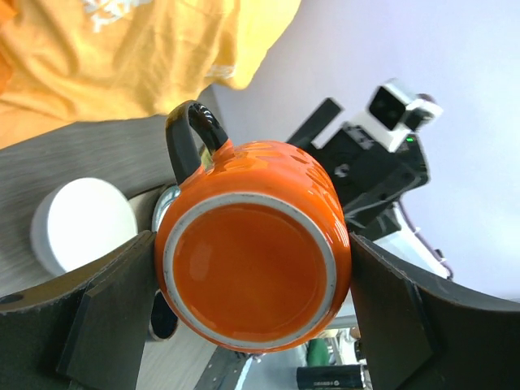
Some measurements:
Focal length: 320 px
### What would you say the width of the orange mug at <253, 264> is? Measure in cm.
Just about 7.1 cm.

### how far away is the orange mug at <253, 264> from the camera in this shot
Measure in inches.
Estimated at 4.8 in.

